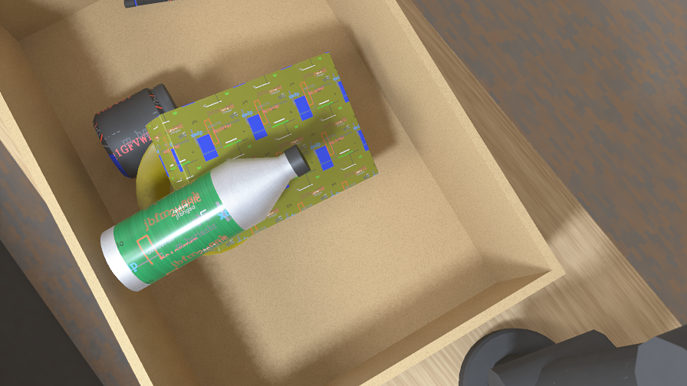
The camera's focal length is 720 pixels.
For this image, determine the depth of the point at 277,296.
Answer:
about 90.0 centimetres
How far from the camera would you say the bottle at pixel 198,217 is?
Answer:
about 68.3 centimetres
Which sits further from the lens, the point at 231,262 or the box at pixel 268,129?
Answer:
the point at 231,262
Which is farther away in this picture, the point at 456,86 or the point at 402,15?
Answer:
the point at 456,86
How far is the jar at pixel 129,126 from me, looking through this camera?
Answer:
about 84.0 centimetres
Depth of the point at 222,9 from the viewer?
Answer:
about 96.4 centimetres
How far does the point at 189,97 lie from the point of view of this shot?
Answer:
about 94.1 centimetres
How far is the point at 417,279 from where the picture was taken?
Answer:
about 91.0 centimetres
